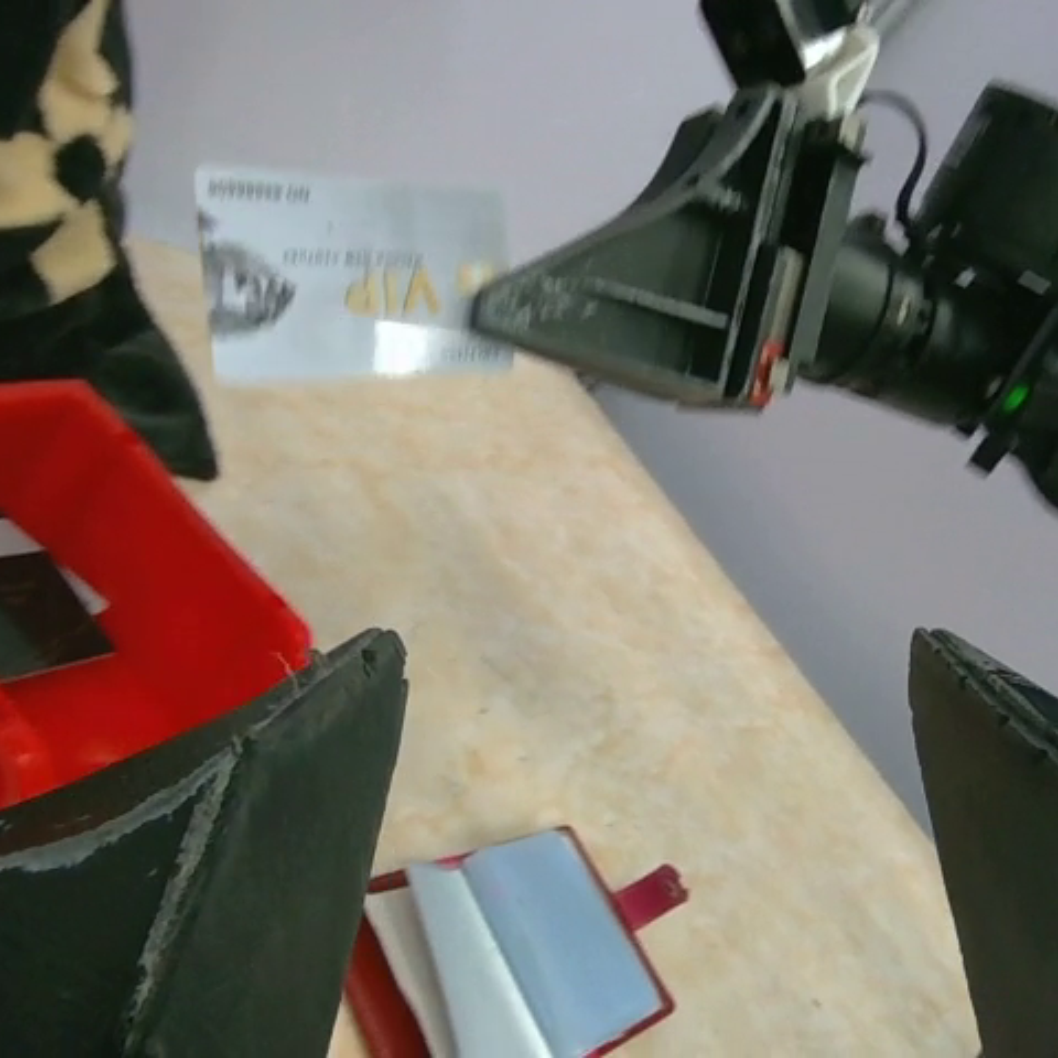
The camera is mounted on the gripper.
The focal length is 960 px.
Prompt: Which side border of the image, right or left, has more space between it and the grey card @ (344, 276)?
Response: right

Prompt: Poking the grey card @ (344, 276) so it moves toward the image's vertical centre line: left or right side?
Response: left

